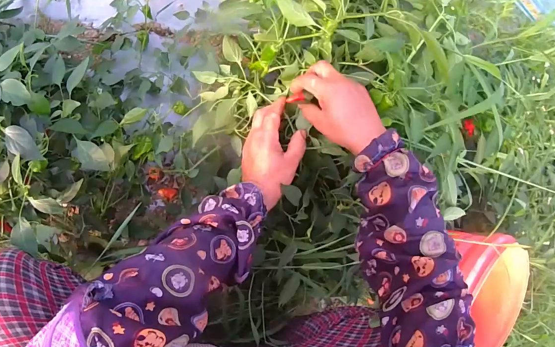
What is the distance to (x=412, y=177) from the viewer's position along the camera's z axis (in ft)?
1.136

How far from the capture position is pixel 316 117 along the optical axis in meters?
0.388

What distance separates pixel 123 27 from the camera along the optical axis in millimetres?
540

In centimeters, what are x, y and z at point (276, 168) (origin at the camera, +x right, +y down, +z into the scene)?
(-0.1, -0.6, 39.9)

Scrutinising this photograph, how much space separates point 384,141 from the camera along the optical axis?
350 millimetres

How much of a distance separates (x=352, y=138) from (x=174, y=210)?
1.310 ft

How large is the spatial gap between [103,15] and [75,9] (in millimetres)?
76

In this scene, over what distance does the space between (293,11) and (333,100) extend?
11.8cm

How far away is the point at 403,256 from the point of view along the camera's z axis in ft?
1.103

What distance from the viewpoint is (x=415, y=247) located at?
1.095 feet

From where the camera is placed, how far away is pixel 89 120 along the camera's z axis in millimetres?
396

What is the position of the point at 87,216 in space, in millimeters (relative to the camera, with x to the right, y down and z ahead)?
(-316, 74, 436)

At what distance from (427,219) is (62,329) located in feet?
1.224

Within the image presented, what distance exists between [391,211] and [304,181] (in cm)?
23.9

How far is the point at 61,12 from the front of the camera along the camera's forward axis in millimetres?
516

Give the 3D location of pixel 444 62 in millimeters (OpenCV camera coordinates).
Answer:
(138, -84, 204)

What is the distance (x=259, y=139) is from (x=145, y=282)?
229mm

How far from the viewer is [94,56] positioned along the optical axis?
534 mm
